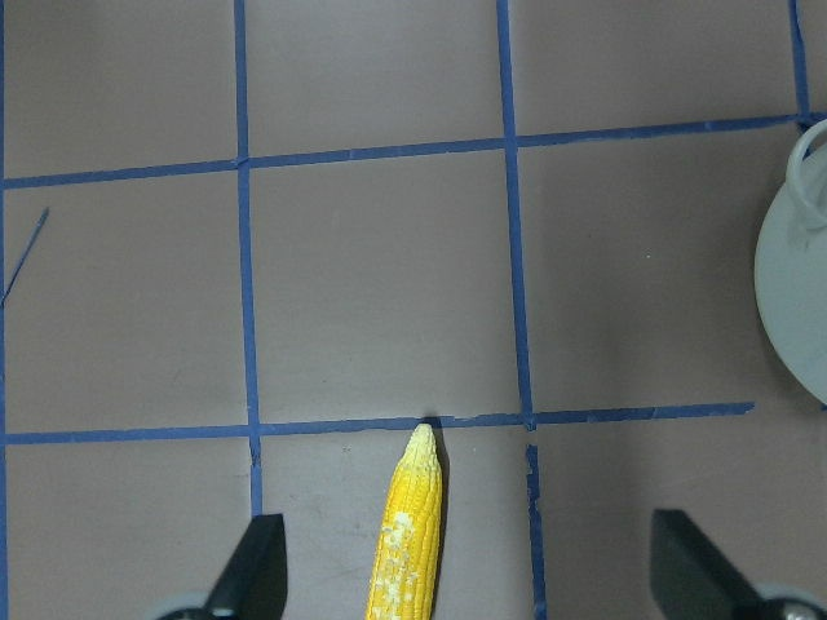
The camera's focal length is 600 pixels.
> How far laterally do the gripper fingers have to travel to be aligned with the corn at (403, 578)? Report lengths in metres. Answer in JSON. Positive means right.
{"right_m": -0.023}
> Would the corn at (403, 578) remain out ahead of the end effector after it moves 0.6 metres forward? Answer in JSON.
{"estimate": false}
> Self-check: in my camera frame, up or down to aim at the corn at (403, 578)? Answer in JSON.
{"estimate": "down"}
